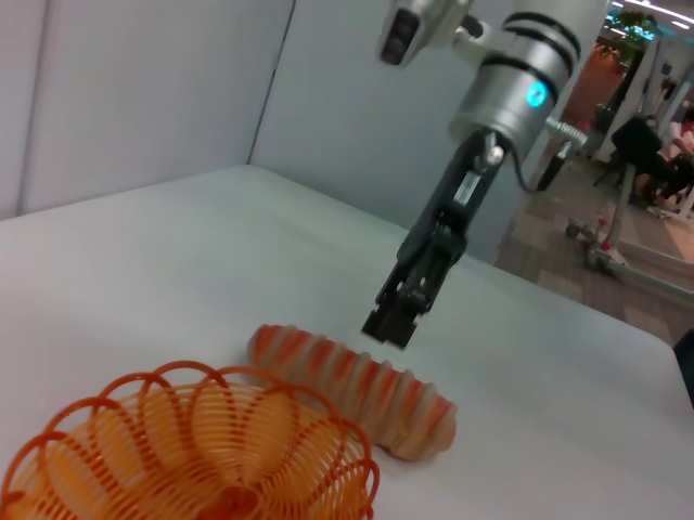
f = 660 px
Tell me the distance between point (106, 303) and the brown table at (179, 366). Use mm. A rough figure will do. I can't tell, because I don't see any brown table.
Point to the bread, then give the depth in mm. (358, 384), 389 millimeters
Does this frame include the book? no
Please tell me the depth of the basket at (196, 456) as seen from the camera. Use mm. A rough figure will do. 319 millimeters
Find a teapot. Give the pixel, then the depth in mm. I can't tell, because I don't see any teapot.
